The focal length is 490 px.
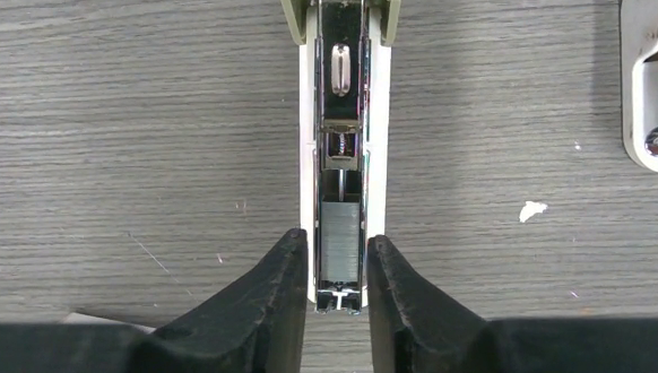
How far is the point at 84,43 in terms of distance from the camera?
0.173 metres

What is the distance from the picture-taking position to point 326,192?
0.149 m

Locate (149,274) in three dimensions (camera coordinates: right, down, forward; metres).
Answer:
(-0.069, 0.034, 0.190)

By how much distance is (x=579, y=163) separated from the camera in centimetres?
16.9

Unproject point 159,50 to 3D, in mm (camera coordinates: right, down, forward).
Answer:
(-58, -47, 171)

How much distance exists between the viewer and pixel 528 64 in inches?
6.43

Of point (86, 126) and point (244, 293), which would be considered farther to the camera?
point (86, 126)

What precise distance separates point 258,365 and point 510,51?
137 millimetres

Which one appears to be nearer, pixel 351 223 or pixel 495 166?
pixel 351 223

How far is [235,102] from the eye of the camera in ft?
0.568

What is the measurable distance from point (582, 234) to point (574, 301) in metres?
0.026

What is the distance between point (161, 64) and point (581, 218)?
0.160m

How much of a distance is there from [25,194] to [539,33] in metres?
0.194

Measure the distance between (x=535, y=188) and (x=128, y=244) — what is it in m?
0.152

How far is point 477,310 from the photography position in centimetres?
18.4

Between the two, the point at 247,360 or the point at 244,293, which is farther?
the point at 244,293

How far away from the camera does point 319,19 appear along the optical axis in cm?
12.8

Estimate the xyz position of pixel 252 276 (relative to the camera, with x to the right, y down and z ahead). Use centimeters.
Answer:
(-1.6, 1.9, 10.6)

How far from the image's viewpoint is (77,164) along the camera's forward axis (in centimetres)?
18.2

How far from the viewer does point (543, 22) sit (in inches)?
6.31

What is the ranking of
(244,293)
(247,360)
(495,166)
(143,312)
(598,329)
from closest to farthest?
(598,329) → (247,360) → (244,293) → (495,166) → (143,312)

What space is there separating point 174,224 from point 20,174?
6.0 cm

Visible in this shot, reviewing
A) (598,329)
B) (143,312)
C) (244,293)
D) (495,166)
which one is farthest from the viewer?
(143,312)
